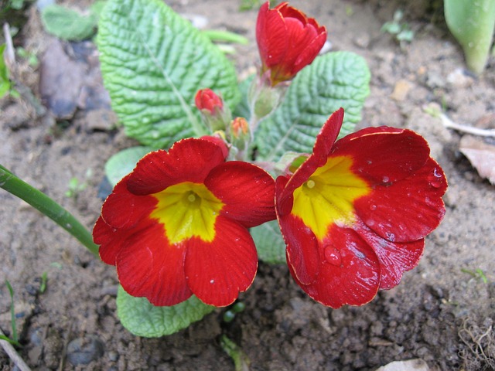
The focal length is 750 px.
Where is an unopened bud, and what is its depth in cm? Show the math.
Position in the image: (213, 110)
Edges: (199, 90), (225, 128)
Size in the image = √((225 - 199)² + (128 - 90)²) = 46 px
Actual size ≈ 1.2 cm
Distance from the camera = focal length × actual size / size in the image = 750 × 1.2 / 46 = 19.6 cm
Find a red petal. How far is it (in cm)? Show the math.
Position in the image: (313, 158)
Edges: (278, 211), (343, 109)
Size in the image = √((343 - 278)² + (211 - 109)²) = 121 px
Actual size ≈ 2.5 cm
Distance from the camera = focal length × actual size / size in the image = 750 × 2.5 / 121 = 15.5 cm
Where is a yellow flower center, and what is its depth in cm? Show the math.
Position in the image: (329, 196)
Edges: (306, 225), (352, 161)
Size in the image = √((352 - 306)² + (225 - 161)²) = 79 px
Actual size ≈ 1.8 cm
Distance from the camera = focal length × actual size / size in the image = 750 × 1.8 / 79 = 17.1 cm
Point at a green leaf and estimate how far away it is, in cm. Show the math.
Position in the image: (315, 104)
Edges: (258, 158), (364, 60)
Size in the image = √((364 - 258)² + (158 - 60)²) = 144 px
Actual size ≈ 4.1 cm
Distance from the camera = focal length × actual size / size in the image = 750 × 4.1 / 144 = 21.4 cm
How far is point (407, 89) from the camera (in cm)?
25.0
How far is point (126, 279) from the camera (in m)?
0.166
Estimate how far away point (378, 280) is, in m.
0.164
